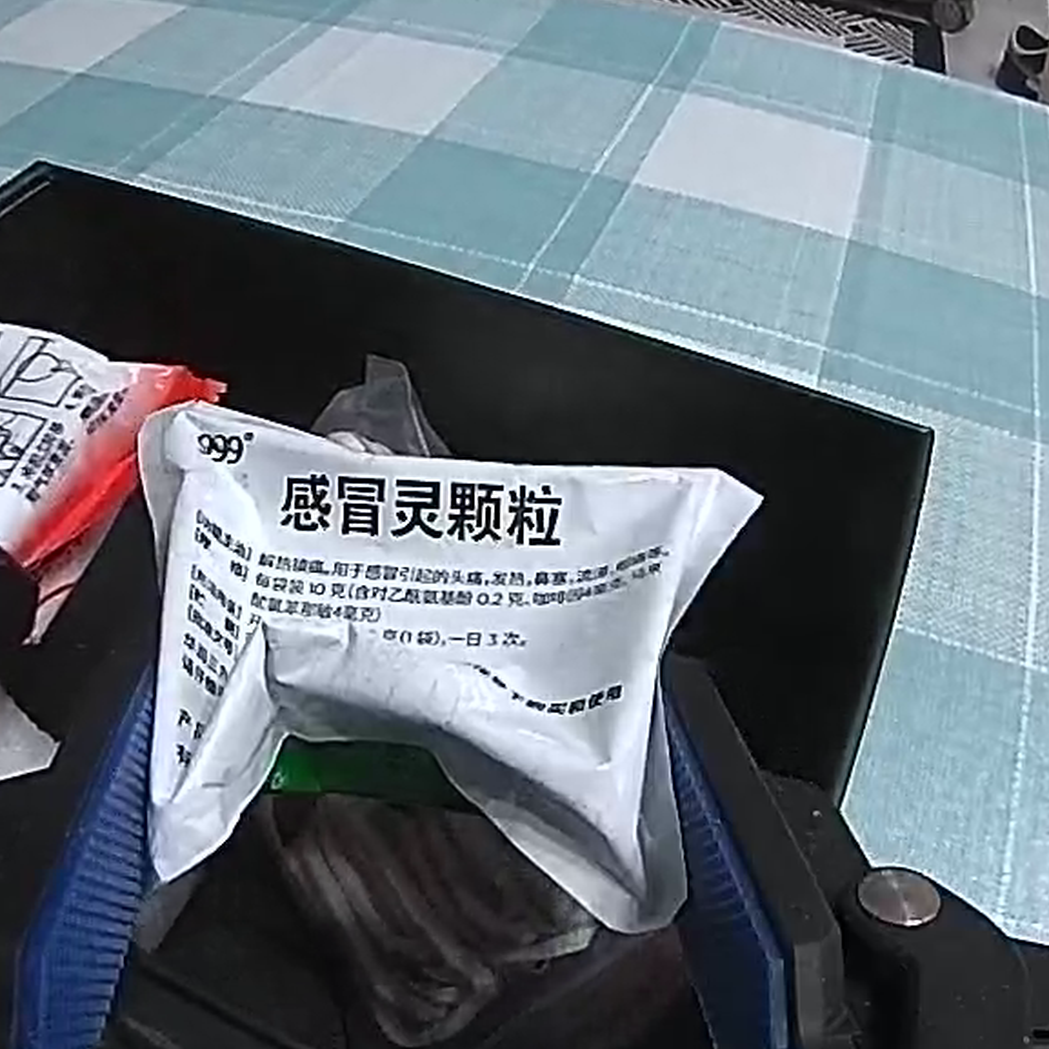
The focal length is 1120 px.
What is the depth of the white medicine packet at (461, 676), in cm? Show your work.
Actual size ~ 5.3 cm
Edge pixels: (161, 638), (655, 702)
Apparent size = sqrt((655 - 161)**2 + (702 - 638)**2) = 498 px
Depth = focal length * actual size / apparent size = 1120 * 5.3 / 498 = 11.9 cm
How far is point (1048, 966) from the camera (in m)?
0.069
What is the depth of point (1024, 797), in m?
0.185
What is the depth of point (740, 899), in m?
0.079
